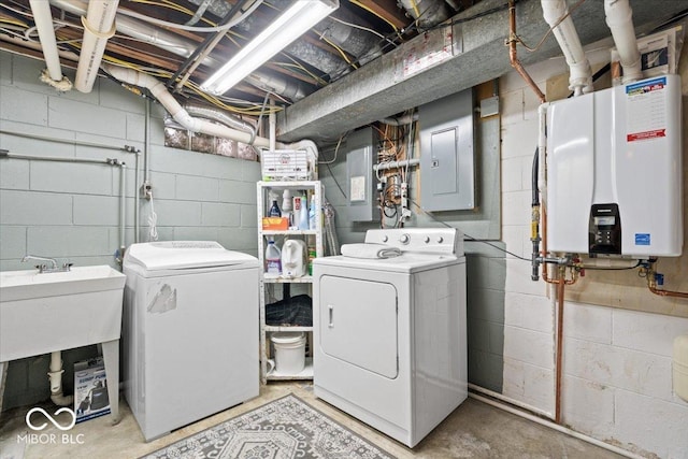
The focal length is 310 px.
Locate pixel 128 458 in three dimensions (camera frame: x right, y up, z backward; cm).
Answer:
(-113, -120, -164)

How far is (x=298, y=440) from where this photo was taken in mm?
1784

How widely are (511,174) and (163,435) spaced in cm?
267

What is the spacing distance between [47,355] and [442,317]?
8.57 feet

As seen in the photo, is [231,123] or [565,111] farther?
[231,123]

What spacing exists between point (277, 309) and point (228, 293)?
0.78 metres

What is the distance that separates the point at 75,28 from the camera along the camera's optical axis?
1.87 meters

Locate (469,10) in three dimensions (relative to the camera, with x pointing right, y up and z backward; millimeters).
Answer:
(646, 1131, -1618)

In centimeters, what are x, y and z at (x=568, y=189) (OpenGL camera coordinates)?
(108, 19, -151)

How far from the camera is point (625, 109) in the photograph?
1.35 m

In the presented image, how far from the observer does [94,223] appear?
2.28m

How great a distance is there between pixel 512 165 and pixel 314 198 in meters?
1.50

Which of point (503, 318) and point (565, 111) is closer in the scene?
point (565, 111)

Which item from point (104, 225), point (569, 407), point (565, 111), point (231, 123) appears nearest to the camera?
point (565, 111)

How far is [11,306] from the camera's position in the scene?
1550 millimetres

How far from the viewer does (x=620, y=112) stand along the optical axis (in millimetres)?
1362

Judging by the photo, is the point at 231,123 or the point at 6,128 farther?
the point at 231,123

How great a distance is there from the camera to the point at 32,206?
2.07 m

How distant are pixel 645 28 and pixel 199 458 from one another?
124 inches

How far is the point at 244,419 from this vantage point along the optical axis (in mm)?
1986

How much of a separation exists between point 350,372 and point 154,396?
114 cm

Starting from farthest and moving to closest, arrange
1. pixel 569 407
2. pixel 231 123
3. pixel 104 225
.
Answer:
pixel 231 123
pixel 104 225
pixel 569 407

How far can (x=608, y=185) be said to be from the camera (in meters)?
1.40
